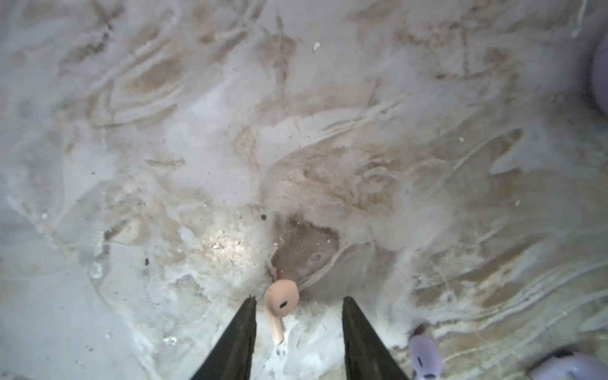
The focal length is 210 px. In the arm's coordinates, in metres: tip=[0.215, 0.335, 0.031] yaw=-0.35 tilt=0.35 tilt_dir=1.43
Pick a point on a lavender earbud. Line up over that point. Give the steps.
Lavender earbud: pixel (424, 357)
Going straight down, the gripper lands at: (298, 298)
Offset right in the picture ≈ 0.061 m
Offset up in the picture ≈ -0.026 m
Picture right, in the arm's axes = (cos(yaw), sin(yaw)) = (cos(-0.35), sin(-0.35)) = (0.939, -0.343)
Picture up, in the arm's axes = (-sin(yaw), cos(yaw)) = (0.343, 0.939)
Move = offset right × picture right + offset up × picture up = 0.061 × (0.939, -0.343) + (-0.026) × (0.343, 0.939) = (0.048, -0.045) m
Goal = tip + move = (0.215, 0.335) + (0.048, -0.045) = (0.263, 0.290) m
Length of the move = √(0.048² + (-0.045)²) = 0.066 m
Lined up already (within 0.02 m)? 0.066 ≥ 0.02, so no
